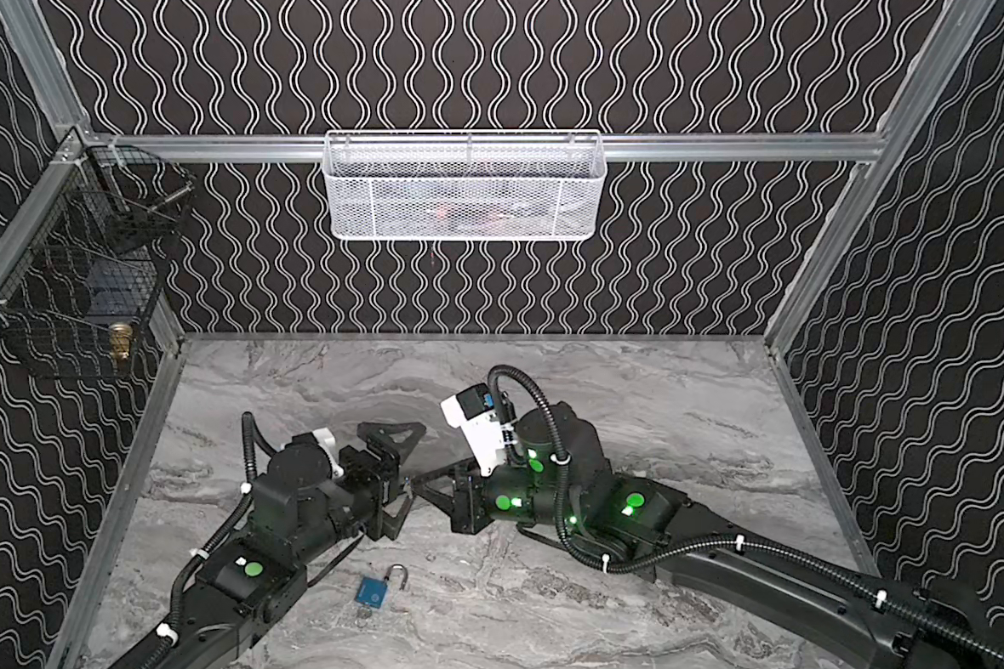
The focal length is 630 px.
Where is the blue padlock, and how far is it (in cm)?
(372, 592), 90.2 cm
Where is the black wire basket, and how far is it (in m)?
(77, 298), 0.945 m
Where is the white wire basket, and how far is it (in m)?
(540, 192), 0.958 m
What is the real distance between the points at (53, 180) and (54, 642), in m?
0.650
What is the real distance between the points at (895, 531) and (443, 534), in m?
0.663
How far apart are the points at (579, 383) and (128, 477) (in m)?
0.803
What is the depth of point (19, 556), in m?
0.816
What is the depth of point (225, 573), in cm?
57.2
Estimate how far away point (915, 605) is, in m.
0.444
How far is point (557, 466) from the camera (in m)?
0.557
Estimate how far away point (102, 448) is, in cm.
102.6
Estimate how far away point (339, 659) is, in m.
0.852
